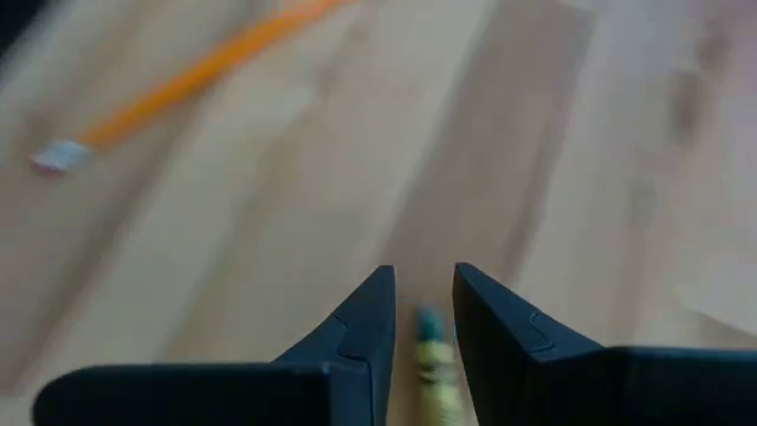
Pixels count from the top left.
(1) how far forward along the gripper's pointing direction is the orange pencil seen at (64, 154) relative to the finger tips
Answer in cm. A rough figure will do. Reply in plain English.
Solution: Projected onto the approach axis, the distance from the fingertips to the orange pencil seen at (64, 154) comes to 6 cm.
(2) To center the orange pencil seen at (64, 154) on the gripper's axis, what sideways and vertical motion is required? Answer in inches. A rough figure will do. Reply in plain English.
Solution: Aligning the claw with the orange pencil seen at (64, 154) in the gripper's own frame takes 6 in left and 1 in up.
